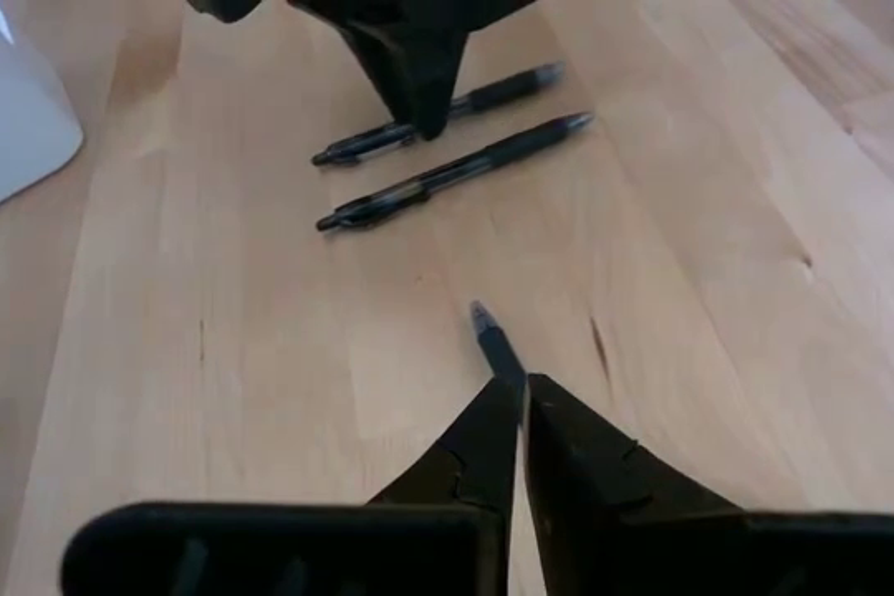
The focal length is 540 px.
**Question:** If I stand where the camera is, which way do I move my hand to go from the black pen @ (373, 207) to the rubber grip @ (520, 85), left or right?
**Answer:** Right.

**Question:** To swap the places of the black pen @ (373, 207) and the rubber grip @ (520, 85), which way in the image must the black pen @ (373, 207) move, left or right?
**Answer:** Right.

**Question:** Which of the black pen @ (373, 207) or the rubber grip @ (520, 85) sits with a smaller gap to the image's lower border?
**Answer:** The black pen.

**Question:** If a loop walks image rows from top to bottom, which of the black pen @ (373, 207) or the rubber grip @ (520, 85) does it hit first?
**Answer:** The rubber grip.

